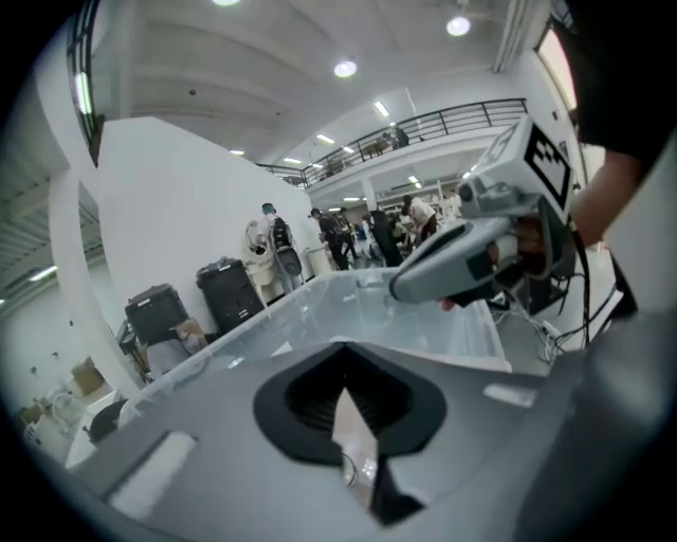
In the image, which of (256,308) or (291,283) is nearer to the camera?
(256,308)

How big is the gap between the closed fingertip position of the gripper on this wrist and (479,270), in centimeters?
10.5

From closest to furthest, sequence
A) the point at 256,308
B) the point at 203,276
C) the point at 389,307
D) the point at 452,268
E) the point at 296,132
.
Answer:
the point at 452,268, the point at 389,307, the point at 203,276, the point at 256,308, the point at 296,132

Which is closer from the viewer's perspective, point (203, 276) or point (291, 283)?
point (203, 276)

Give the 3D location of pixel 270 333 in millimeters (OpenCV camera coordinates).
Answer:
(-168, 169, 345)

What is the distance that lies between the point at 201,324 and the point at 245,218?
5.975ft

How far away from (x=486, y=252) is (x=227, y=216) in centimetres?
296.3

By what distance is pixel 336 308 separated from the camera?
54.2 centimetres

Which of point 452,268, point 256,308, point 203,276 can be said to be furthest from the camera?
point 256,308

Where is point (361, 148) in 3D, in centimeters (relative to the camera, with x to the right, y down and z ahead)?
(70.2, -386.5, 467.6)

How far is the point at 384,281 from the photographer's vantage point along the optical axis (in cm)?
42.8

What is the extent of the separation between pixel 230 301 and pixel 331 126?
7.856 m

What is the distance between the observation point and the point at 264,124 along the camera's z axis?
459.8 centimetres

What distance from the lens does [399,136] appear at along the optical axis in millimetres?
4050

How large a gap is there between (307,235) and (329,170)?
341.3 centimetres

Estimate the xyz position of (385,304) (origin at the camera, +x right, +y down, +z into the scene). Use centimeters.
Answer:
(13.1, 11.9, 44.4)

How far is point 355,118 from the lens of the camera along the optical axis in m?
5.507

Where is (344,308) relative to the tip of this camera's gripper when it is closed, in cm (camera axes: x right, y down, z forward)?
(0.5, 10.0, 41.8)

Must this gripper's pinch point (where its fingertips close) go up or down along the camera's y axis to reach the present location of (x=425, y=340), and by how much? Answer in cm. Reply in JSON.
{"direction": "down", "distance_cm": 17.3}

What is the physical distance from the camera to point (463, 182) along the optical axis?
12.4cm

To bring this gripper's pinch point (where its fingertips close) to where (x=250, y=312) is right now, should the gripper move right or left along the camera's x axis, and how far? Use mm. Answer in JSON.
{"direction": "left", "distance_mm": 1084}

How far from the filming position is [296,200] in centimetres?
359.1

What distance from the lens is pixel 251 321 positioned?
0.331 m

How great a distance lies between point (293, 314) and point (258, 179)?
329.3cm

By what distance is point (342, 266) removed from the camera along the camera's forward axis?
412.5cm

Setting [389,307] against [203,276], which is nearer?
[389,307]

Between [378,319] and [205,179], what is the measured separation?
9.927ft
